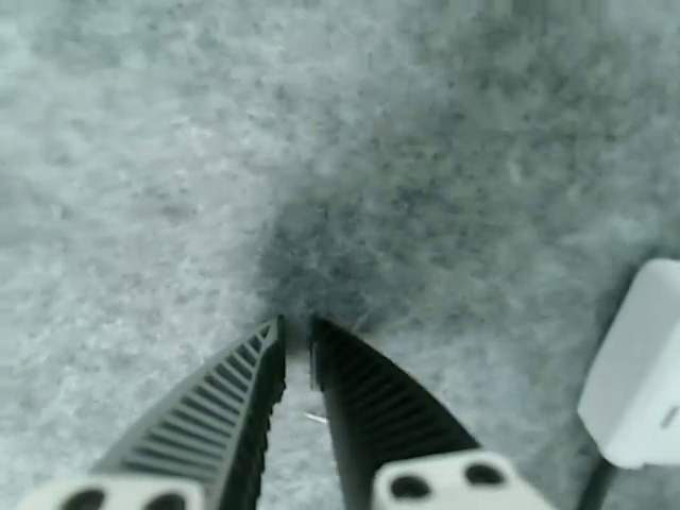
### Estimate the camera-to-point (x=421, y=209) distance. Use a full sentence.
Point (x=421, y=209) has a depth from the camera of 9.9 centimeters.

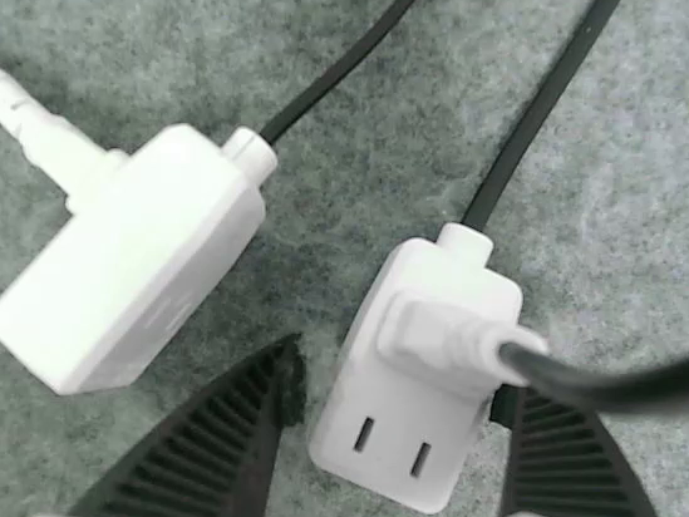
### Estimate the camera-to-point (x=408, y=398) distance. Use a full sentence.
Point (x=408, y=398) has a depth from the camera of 10.8 centimeters.

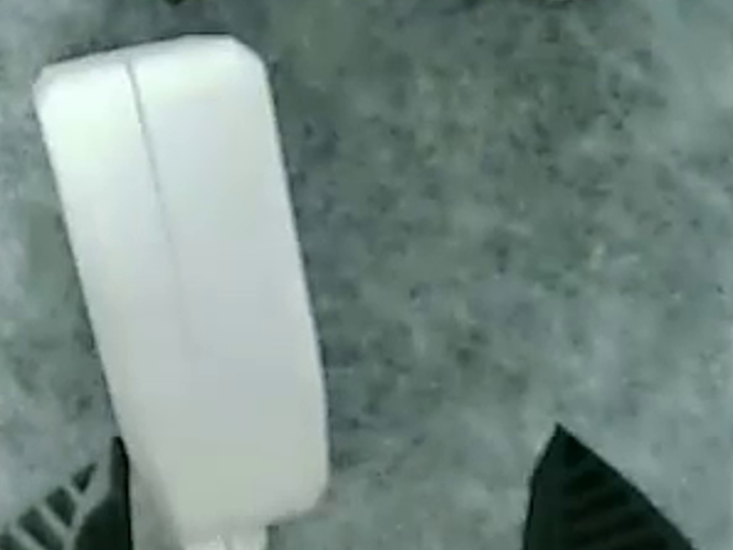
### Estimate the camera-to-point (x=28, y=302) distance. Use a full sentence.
Point (x=28, y=302) has a depth from the camera of 12.5 centimeters.

